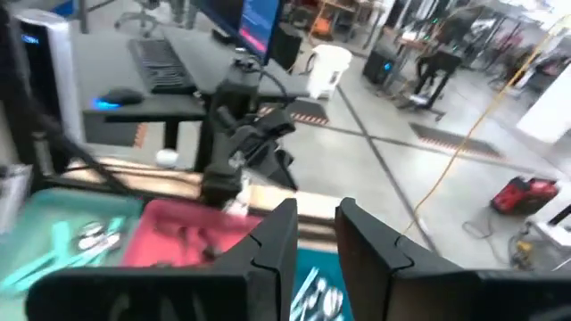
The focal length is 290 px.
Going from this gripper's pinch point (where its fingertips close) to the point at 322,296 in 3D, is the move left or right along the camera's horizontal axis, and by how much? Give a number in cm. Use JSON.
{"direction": "right", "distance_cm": 6.6}

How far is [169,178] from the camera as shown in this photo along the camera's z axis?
765 mm

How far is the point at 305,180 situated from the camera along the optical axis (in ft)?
7.73

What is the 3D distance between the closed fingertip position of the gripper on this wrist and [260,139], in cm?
36.1

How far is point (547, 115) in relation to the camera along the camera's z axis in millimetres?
4370

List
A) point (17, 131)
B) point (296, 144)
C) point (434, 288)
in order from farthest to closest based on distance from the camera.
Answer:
point (296, 144) → point (17, 131) → point (434, 288)

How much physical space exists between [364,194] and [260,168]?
2128 millimetres

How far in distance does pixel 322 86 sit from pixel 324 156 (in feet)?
4.41

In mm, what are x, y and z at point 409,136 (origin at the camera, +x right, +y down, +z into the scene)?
(1505, -312, 3577)

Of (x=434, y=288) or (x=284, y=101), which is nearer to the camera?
(x=434, y=288)

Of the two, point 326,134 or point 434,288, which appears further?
point 326,134

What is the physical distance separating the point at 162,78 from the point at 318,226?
0.72m

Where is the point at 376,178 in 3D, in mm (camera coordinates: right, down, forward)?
(832, 155, 2694)

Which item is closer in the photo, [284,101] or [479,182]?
[284,101]

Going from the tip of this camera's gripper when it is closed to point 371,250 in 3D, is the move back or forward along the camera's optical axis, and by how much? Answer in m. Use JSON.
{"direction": "back", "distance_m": 0.034}

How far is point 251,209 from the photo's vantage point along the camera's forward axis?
75.8 centimetres

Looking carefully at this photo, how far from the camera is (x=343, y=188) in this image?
2.44 m

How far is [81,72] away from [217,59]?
46.4 centimetres

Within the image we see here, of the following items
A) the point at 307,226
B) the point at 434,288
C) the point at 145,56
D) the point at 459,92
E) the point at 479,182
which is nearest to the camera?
the point at 434,288

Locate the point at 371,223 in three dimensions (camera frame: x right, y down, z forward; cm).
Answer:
(2.4, 1.8, 8.3)

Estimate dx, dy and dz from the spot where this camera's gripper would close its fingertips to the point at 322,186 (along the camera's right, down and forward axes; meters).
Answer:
(0.276, 0.184, 2.268)

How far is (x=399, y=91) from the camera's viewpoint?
4.40 m

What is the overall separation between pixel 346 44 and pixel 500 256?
4.11m

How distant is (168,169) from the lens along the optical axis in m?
0.79

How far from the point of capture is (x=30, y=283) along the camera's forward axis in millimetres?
481

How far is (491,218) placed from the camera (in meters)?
2.78

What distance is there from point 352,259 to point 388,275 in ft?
0.08
